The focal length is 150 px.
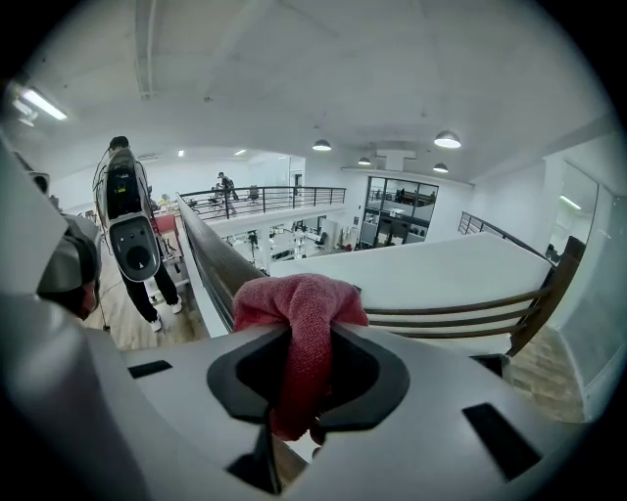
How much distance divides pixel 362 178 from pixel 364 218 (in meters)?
2.533

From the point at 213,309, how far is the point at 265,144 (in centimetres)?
523.3

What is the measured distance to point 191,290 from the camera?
1.597 metres

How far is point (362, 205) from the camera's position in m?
8.778

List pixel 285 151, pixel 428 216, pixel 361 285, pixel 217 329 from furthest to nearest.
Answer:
1. pixel 428 216
2. pixel 285 151
3. pixel 361 285
4. pixel 217 329

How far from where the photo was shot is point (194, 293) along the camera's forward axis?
1.481 metres

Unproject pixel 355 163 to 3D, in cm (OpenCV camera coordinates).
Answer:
(272.1, -508.0, 793.7)

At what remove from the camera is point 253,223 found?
5090mm

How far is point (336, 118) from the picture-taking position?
166.57 inches

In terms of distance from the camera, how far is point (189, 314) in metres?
1.263

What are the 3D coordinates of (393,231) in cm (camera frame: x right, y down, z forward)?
(503.7, -108.7, 822.2)

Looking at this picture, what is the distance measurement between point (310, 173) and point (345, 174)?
3.231 m

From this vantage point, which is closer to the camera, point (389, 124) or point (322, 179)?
point (389, 124)

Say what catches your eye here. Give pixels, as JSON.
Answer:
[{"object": "cloth", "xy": [300, 303]}, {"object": "handrail", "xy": [212, 259]}]

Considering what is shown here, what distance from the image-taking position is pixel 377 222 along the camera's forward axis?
8737mm

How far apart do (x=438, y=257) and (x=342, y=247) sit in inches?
364.68

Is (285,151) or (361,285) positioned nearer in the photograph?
(361,285)

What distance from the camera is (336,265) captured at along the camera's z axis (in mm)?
2250
